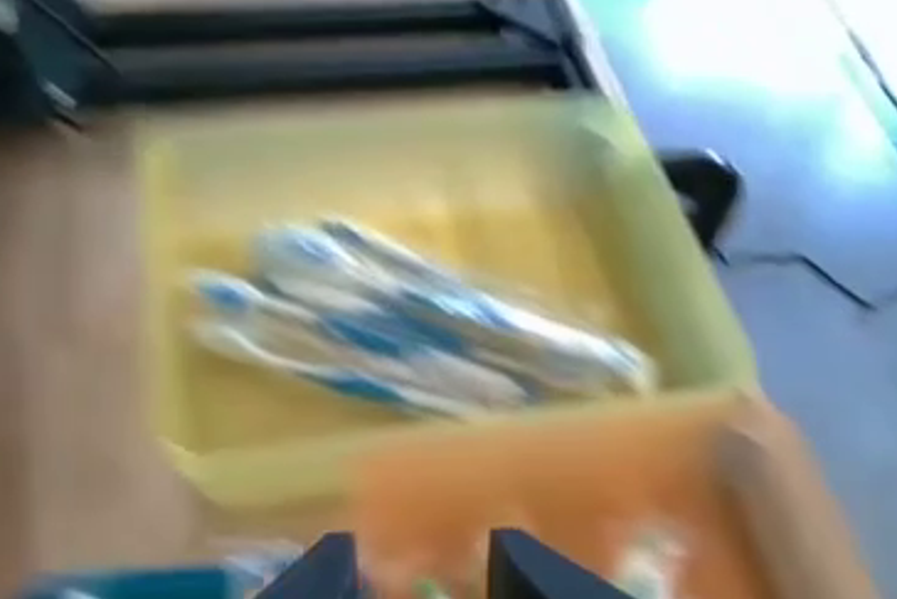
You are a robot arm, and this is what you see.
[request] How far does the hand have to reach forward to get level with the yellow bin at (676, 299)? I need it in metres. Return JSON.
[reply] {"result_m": 0.292}
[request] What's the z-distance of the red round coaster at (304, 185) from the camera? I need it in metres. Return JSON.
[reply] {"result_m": null}
